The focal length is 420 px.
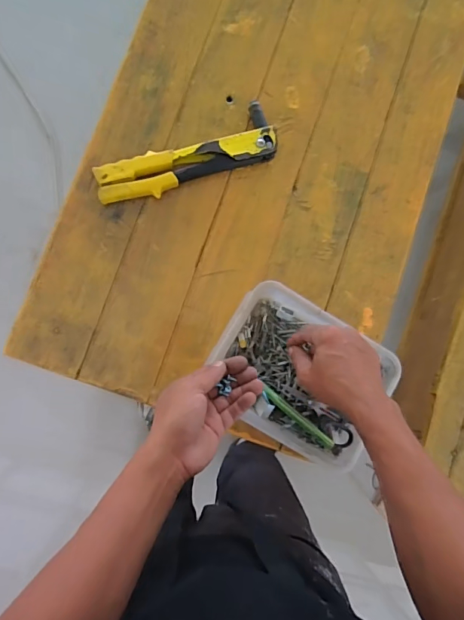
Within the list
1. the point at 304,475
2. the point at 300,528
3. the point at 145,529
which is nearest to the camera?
the point at 145,529

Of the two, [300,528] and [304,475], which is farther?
[304,475]

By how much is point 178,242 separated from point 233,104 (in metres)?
0.21

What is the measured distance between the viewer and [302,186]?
60.4 cm

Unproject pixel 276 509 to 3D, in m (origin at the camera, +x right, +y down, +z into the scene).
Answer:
(0.076, 0.344, 0.723)

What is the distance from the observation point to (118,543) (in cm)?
35.4

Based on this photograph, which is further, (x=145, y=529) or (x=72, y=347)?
(x=72, y=347)

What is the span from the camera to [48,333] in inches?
21.26

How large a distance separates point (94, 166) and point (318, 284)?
34.0cm

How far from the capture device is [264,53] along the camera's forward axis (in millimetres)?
604

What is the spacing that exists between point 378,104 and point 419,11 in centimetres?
16.9

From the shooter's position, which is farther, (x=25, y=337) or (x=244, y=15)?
(x=244, y=15)

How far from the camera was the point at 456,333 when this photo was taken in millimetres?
607

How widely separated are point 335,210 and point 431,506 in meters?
0.40

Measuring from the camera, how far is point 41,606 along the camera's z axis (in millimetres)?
315

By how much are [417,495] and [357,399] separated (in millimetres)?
104

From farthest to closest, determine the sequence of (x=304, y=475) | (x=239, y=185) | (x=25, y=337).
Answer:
(x=304, y=475), (x=239, y=185), (x=25, y=337)

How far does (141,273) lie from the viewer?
0.56 m

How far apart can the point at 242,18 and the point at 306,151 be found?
21.3 cm

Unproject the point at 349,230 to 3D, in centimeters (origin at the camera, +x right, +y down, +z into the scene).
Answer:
(17.1, -11.6, 61.0)

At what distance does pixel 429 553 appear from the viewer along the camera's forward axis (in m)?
0.35

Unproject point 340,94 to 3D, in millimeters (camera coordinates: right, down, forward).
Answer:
(158, -314, 612)

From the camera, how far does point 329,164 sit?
604 mm
